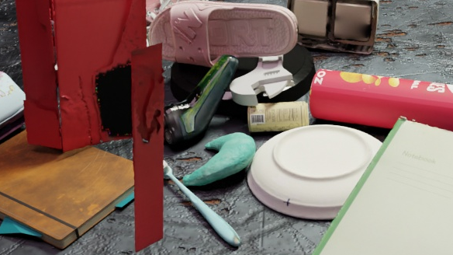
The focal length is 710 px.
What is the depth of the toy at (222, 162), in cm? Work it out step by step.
Edge pixels: (182, 178), (256, 148)
Physical span across the line of sight ≈ 9.9 cm
Apparent span = √((256 − 182)² + (178 − 148)²) = 80 px
Distance = focal length × physical span / apparent span = 710 × 9.9 / 80 = 87.9 cm
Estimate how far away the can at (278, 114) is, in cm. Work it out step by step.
Edge pixels: (247, 119), (309, 115)
Physical span across the line of sight ≈ 8.3 cm
Apparent span = √((309 − 247)² + (119 − 115)²) = 62 px
Distance = focal length × physical span / apparent span = 710 × 8.3 / 62 = 95.0 cm
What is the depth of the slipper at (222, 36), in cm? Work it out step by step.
Edge pixels: (148, 33), (298, 34)
Physical span across the line of sight ≈ 21.9 cm
Apparent span = √((298 − 148)² + (34 − 33)²) = 150 px
Distance = focal length × physical span / apparent span = 710 × 21.9 / 150 = 103.7 cm
